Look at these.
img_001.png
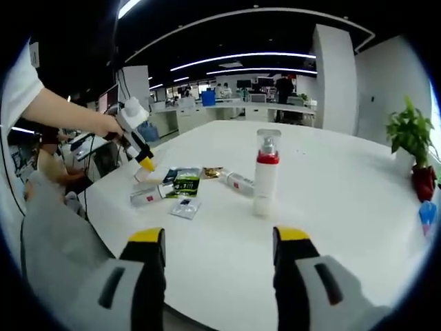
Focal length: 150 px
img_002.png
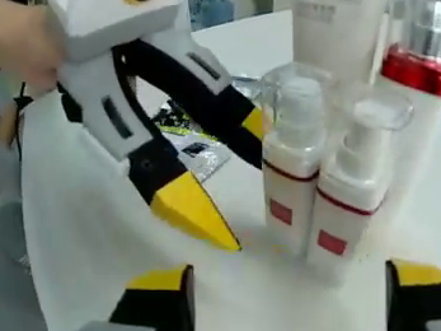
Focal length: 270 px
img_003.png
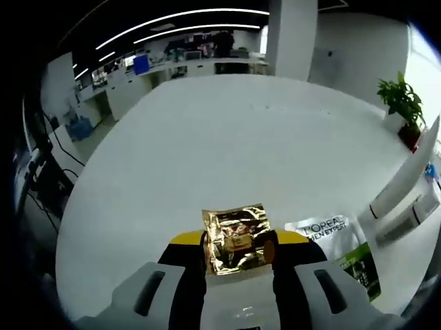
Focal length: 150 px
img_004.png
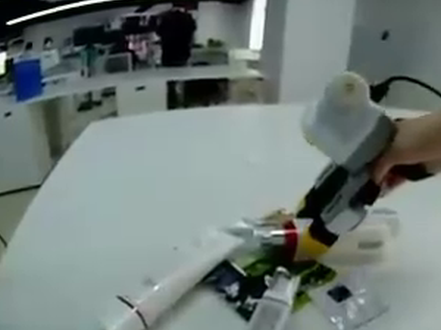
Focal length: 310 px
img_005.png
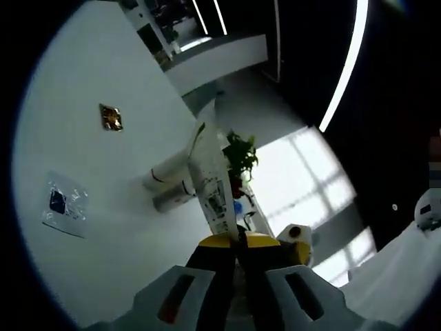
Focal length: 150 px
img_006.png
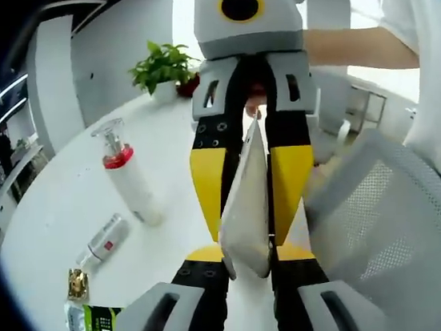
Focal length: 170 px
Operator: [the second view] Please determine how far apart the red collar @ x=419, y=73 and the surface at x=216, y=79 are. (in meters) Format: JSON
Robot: {"value_m": 0.1}
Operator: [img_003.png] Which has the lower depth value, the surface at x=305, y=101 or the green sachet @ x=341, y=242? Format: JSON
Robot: {"value": "green sachet @ x=341, y=242"}
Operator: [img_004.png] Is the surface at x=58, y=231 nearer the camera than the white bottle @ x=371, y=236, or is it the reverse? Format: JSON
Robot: {"value": "white bottle @ x=371, y=236"}
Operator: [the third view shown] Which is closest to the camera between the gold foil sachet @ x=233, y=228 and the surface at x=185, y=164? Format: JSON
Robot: {"value": "gold foil sachet @ x=233, y=228"}
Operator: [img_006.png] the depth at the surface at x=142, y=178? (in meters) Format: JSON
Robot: {"value_m": 0.2}
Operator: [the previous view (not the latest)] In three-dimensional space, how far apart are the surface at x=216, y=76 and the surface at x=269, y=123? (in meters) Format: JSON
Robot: {"value_m": 1.4}
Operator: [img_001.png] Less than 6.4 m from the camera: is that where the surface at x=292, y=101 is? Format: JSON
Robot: {"value": true}
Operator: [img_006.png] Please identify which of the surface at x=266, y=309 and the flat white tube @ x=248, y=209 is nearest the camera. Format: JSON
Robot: {"value": "flat white tube @ x=248, y=209"}
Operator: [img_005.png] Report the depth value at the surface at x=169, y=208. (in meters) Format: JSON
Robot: {"value_m": 0.3}
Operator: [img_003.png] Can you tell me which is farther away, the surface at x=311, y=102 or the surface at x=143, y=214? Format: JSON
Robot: {"value": "surface at x=311, y=102"}
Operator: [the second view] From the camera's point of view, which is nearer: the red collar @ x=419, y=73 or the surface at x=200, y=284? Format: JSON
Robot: {"value": "red collar @ x=419, y=73"}
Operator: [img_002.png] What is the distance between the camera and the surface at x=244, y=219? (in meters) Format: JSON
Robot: {"value_m": 0.2}
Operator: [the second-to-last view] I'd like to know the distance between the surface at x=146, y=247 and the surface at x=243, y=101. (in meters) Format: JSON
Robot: {"value_m": 3.2}
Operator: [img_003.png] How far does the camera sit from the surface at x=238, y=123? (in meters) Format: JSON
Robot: {"value_m": 0.3}
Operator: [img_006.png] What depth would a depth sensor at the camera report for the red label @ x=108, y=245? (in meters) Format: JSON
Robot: {"value_m": 0.2}
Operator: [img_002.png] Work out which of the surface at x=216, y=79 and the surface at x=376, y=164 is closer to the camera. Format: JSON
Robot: {"value": "surface at x=376, y=164"}
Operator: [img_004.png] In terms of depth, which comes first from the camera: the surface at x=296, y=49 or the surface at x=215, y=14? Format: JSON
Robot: {"value": "surface at x=296, y=49"}
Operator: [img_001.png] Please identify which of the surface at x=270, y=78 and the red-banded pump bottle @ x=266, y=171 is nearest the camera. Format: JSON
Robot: {"value": "red-banded pump bottle @ x=266, y=171"}
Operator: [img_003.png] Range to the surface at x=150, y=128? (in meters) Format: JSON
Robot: {"value_m": 0.3}
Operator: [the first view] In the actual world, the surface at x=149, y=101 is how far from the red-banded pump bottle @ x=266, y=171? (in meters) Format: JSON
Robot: {"value_m": 4.3}
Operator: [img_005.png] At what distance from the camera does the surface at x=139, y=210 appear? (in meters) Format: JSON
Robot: {"value_m": 0.2}
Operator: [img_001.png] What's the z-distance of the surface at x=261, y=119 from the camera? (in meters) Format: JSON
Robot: {"value_m": 2.3}
